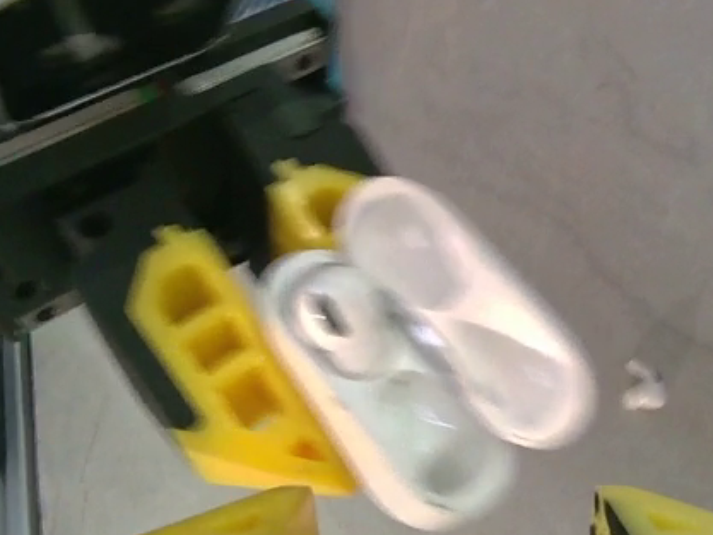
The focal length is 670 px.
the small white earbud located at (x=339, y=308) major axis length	2.2 centimetres
